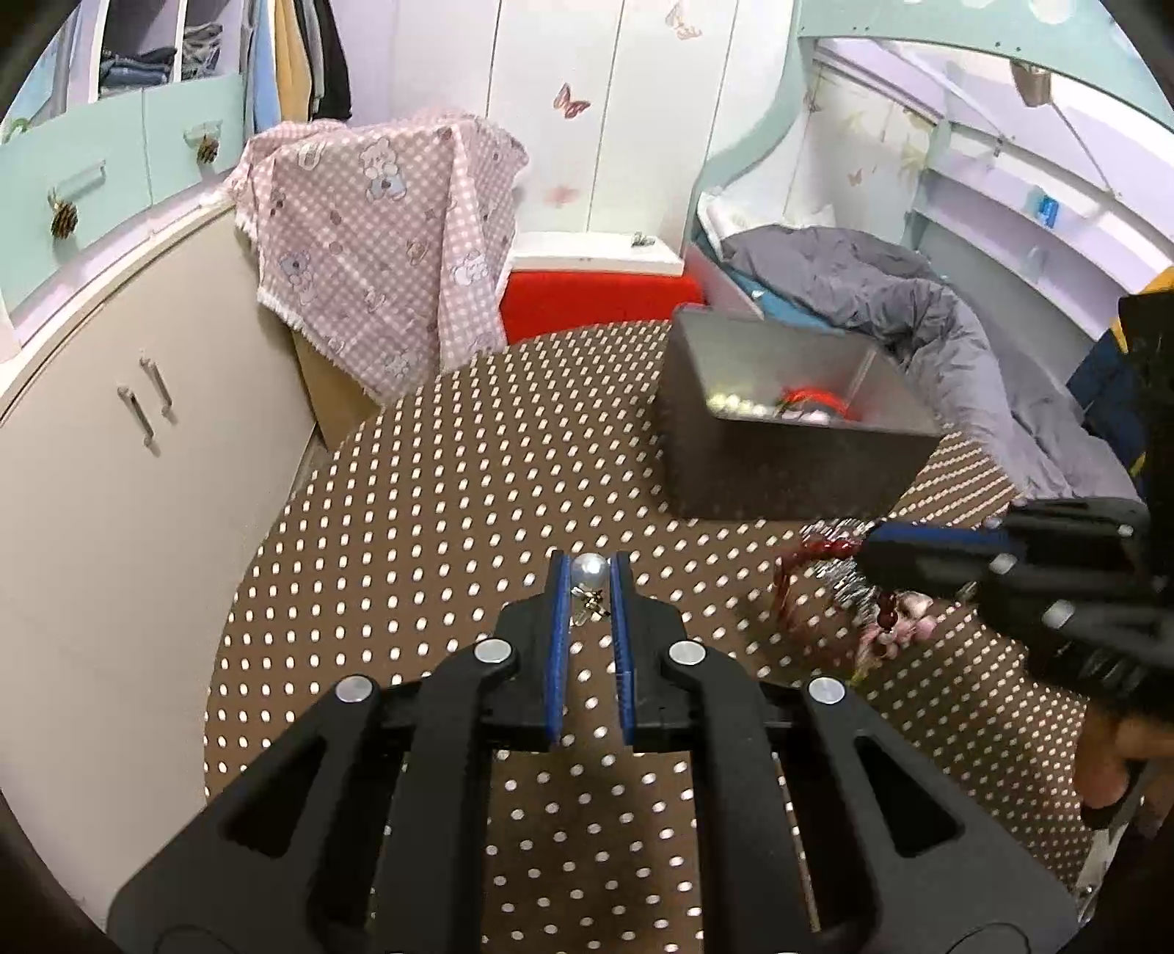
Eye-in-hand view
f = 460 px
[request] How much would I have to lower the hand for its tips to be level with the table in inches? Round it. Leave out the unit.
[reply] 2
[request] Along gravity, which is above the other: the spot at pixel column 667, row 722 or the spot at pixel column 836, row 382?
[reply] spot at pixel column 667, row 722
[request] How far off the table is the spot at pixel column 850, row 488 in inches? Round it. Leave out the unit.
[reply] 1
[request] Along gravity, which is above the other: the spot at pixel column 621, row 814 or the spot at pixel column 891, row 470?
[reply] spot at pixel column 891, row 470
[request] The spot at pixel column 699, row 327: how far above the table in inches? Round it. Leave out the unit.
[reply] 2
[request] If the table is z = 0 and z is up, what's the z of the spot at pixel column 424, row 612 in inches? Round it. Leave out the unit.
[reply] 0
